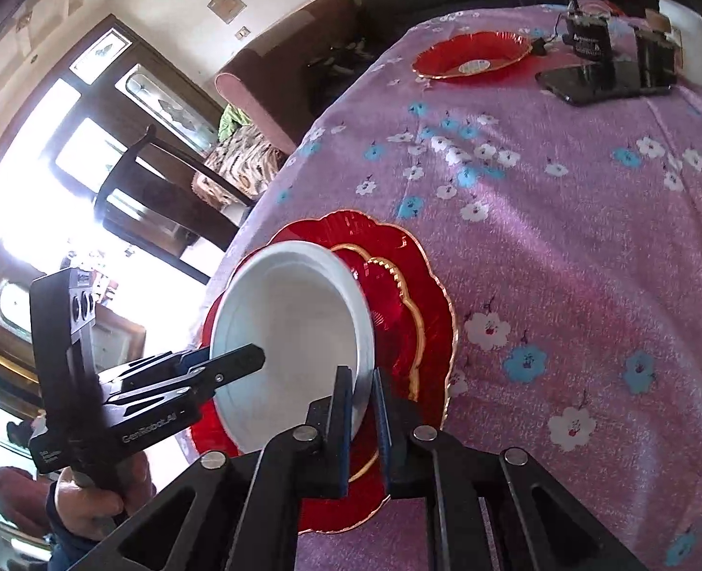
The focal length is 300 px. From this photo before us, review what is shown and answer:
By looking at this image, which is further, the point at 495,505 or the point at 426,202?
the point at 426,202

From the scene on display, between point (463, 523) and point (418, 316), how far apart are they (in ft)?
0.339

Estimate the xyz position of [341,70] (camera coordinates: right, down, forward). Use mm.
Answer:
(-53, -1049, 1173)

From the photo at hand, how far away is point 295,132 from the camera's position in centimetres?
135.7

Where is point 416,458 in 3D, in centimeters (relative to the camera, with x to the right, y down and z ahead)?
(1.8, 4.7, 7.0)

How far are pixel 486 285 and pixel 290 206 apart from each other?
0.233 metres

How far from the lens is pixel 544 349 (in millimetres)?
140

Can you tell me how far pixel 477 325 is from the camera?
0.169 meters

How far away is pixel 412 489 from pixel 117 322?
3.374m

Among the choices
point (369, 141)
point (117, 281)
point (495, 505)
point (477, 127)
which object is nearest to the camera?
point (495, 505)

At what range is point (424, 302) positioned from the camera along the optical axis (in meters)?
0.142

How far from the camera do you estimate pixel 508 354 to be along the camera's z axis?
0.496 feet

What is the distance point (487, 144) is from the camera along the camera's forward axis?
0.221m

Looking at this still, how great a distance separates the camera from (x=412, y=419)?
85mm

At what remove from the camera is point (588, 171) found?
0.525ft

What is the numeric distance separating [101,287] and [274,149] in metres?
3.244

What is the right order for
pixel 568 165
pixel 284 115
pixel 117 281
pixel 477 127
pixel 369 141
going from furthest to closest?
1. pixel 117 281
2. pixel 284 115
3. pixel 369 141
4. pixel 477 127
5. pixel 568 165

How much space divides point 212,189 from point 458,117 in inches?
99.03

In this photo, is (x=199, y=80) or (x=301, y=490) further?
(x=199, y=80)

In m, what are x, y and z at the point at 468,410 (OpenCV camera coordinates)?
(0.067, 0.071, 0.150)

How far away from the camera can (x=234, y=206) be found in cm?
229.6

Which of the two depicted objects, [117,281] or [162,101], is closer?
[162,101]

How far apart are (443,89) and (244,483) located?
39.3 centimetres
